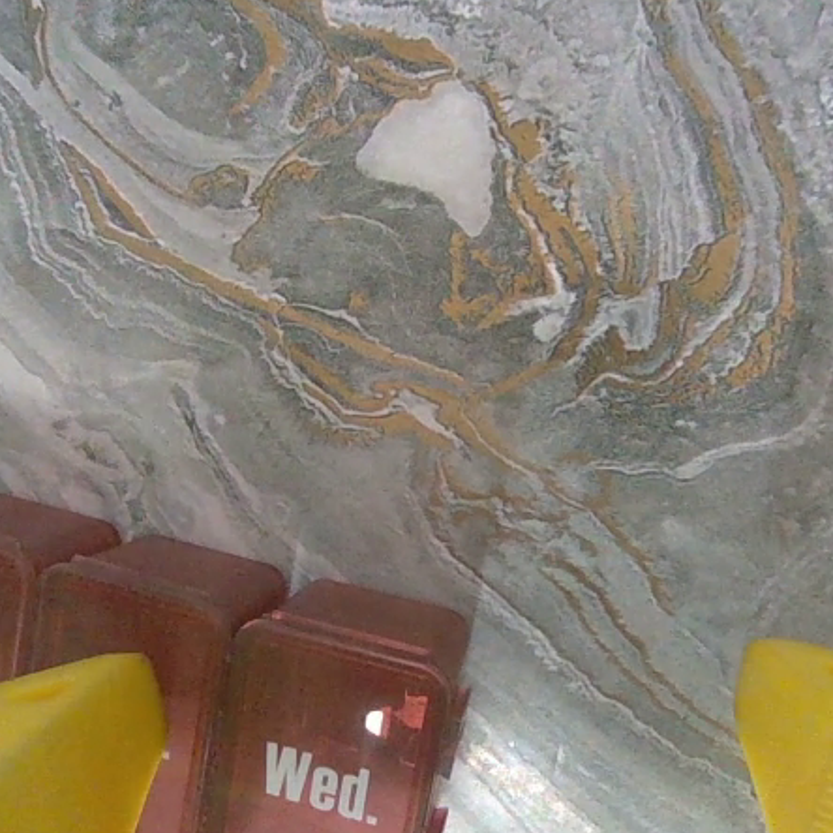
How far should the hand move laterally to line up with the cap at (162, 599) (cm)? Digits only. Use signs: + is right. -3.6
